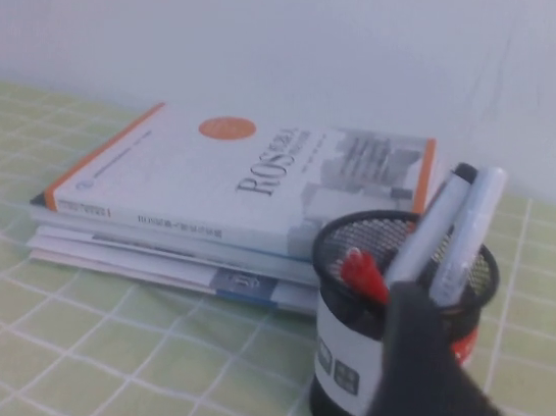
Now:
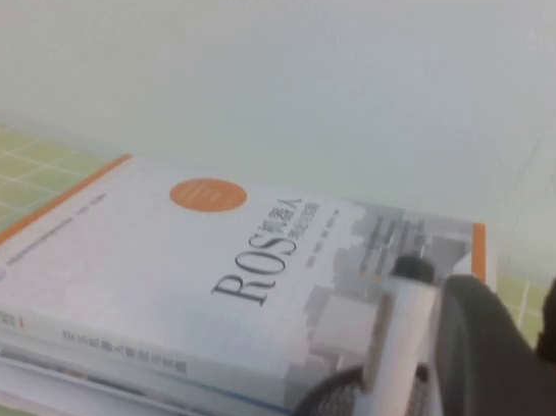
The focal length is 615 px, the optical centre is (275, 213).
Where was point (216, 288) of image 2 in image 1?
[238, 186]
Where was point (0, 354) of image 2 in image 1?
[93, 237]
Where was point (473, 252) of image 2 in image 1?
[424, 158]
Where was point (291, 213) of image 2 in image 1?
[290, 138]
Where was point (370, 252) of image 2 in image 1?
[348, 161]
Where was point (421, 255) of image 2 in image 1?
[386, 161]
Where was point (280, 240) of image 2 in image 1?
[282, 156]
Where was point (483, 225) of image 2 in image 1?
[434, 140]
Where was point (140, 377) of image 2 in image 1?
[191, 244]
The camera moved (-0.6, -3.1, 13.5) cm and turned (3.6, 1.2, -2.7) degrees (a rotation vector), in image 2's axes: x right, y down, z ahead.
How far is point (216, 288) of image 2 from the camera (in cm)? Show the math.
Match in image 1: (238, 186)
Lens distortion: small
With the camera's turn undone = (238, 186) rotated by (-3.6, -1.2, 2.7) degrees = (225, 223)
Disparity in y = 223 - 288 = -65 px
Pixels from centre = 223 - 213 = 10 px
Depth = (focal length * move down - pixels from centre * move ahead) / disparity = (615 * (-3.1) - 10 * 13.5) / (-65) = (-1906.5 - 135) / (-65) = -2041.5 / (-65) = 31.4 cm
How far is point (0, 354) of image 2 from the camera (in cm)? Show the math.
Match in image 1: (93, 237)
Lens distortion: small
With the camera's turn undone = (93, 237) rotated by (-3.6, -1.2, 2.7) degrees = (76, 267)
Disparity in y = 267 - 354 = -87 px
Pixels from centre = 267 - 213 = 54 px
Depth = (focal length * move down - pixels from centre * move ahead) / disparity = (615 * (-3.1) - 54 * 13.5) / (-87) = (-1906.5 - 729) / (-87) = -2635.5 / (-87) = 30.3 cm
